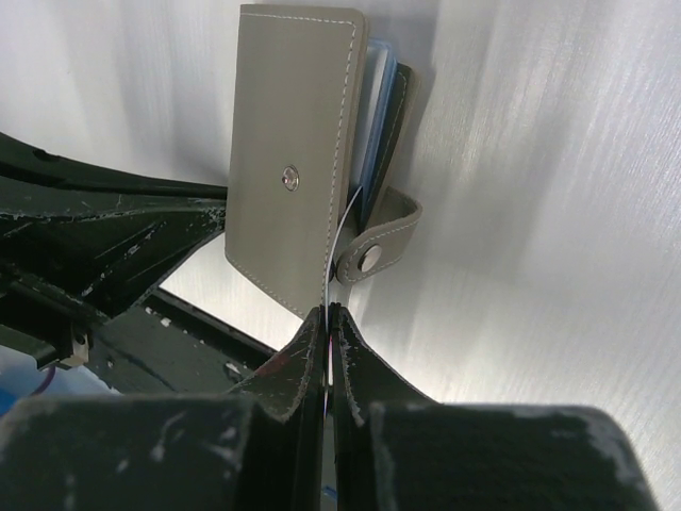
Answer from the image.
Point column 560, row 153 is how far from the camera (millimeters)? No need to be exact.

127 millimetres

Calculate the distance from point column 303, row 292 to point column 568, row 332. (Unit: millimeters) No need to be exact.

95 millimetres

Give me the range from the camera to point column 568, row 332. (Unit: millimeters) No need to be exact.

146 millimetres

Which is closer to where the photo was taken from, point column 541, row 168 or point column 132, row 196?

point column 541, row 168

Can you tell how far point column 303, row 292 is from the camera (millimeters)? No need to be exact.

153 millimetres

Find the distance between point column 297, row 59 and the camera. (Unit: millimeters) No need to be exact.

130 millimetres

